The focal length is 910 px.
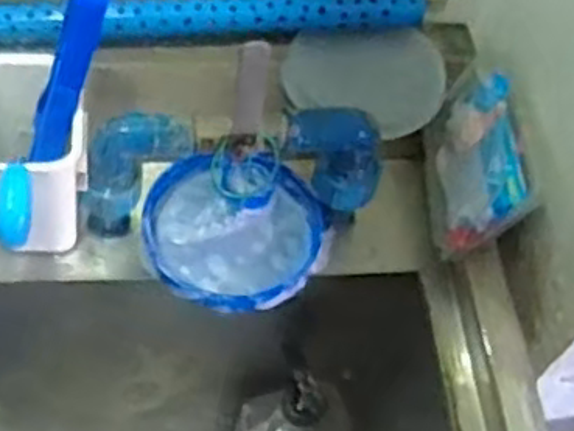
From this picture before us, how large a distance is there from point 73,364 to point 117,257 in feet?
1.190

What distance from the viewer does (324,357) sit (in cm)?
81.8

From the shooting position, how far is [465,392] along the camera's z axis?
61.6cm

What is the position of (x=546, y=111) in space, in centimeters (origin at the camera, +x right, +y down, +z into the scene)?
(16.6, -6.6, 64.2)

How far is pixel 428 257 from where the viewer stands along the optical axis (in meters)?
0.671

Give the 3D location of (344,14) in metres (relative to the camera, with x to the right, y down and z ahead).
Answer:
(0.037, -0.137, 0.660)

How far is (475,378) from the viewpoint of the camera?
24.29 inches

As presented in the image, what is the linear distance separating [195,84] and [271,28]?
6.4cm

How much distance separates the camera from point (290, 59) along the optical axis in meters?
0.667

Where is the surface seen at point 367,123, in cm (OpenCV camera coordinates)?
(4.9, -5.7, 60.0)

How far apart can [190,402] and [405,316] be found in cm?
27.4

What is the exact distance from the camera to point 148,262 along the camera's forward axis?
629 millimetres

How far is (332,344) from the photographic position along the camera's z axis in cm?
81.4

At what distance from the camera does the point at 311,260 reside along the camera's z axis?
0.643 metres

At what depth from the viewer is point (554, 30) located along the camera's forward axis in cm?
62.9

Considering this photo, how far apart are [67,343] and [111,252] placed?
361 millimetres

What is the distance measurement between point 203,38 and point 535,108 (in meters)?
0.228

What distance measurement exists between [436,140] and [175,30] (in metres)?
0.199
